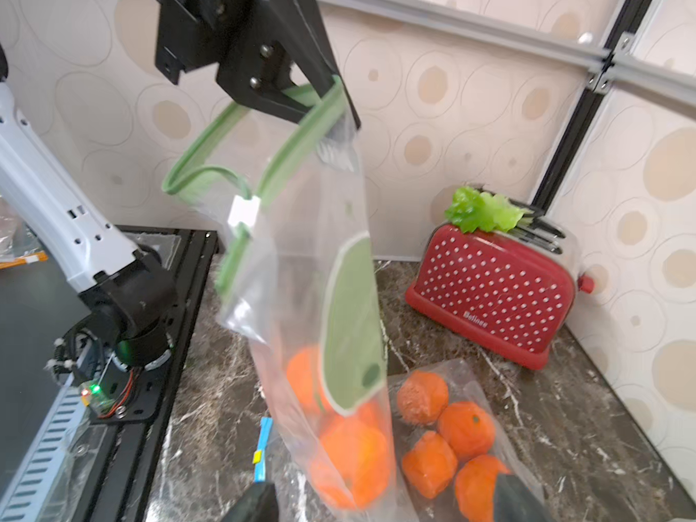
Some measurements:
The breadth of the orange near (429, 464) is about 6 cm.
The distance between the lens and the orange near (429, 464) is 41 cm.
